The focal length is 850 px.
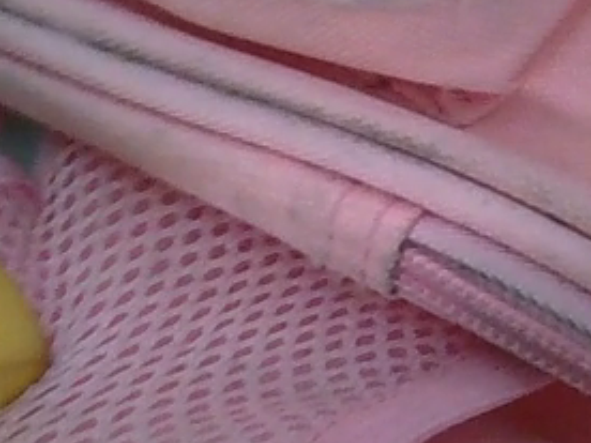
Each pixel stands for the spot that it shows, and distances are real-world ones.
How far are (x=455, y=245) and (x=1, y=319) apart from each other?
4.9 centimetres

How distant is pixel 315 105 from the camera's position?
97mm

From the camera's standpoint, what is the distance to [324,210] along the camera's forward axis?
9.2 centimetres

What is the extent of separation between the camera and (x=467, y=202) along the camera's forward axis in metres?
0.088

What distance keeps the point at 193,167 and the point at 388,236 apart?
25 mm

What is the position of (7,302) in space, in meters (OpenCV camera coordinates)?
(-0.031, 0.009, 0.097)

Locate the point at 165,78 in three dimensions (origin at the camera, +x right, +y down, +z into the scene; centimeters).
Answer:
(-1.4, -1.6, 10.2)

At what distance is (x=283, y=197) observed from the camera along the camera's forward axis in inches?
3.72

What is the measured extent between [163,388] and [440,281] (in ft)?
0.102

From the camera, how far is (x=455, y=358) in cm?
9.1

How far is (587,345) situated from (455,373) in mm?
14

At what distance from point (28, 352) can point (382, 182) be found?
4.2 centimetres

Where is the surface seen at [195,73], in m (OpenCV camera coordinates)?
(-0.011, -0.017, 0.102)

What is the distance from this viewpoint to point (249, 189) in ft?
0.317

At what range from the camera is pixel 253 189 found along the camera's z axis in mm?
96

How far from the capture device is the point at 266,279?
10.0cm

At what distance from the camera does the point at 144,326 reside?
0.322 feet
